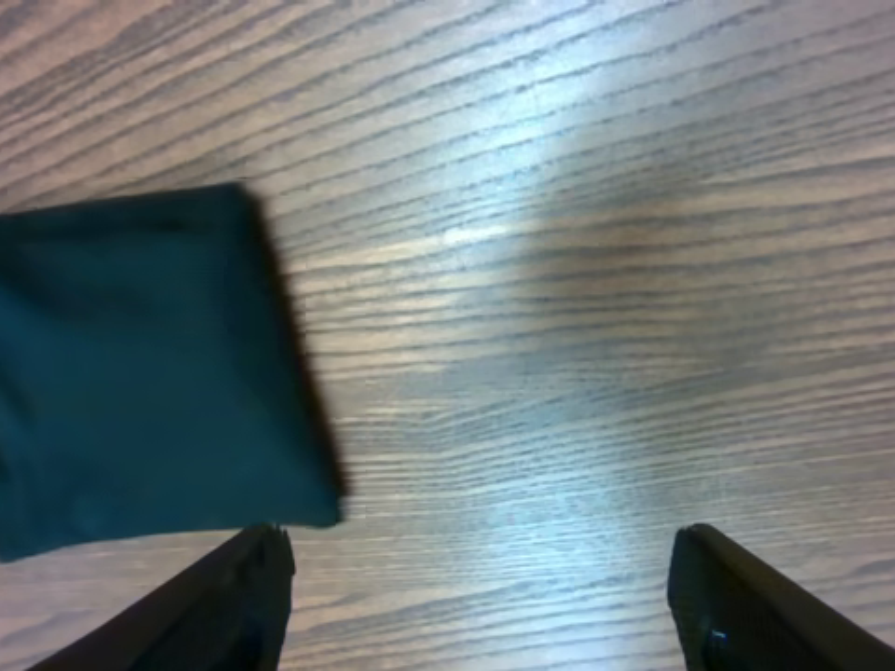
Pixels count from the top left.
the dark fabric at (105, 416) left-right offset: 17.3 cm left
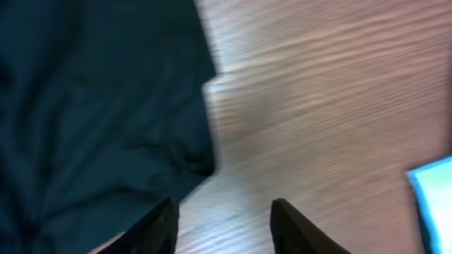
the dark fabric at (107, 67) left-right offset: 12.2 cm left
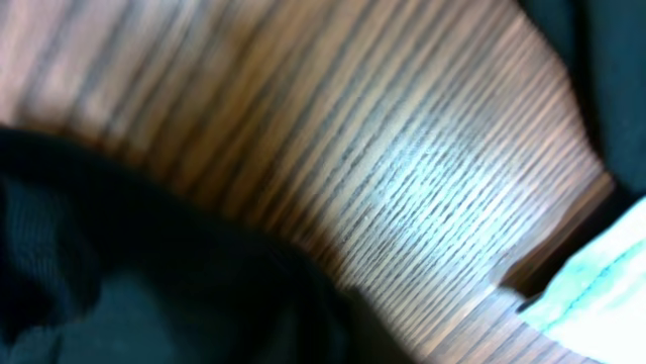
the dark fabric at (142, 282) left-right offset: 4.2 cm left
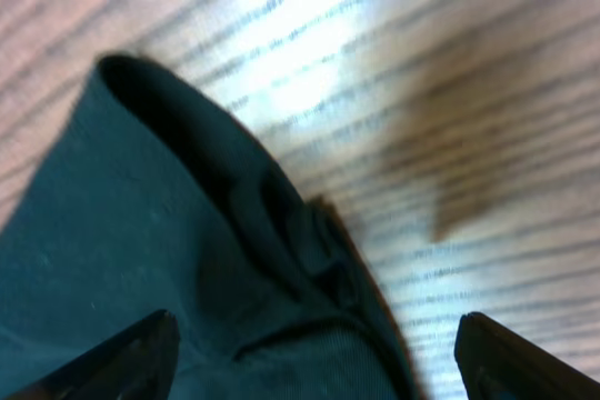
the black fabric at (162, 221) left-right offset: 5.4 cm left
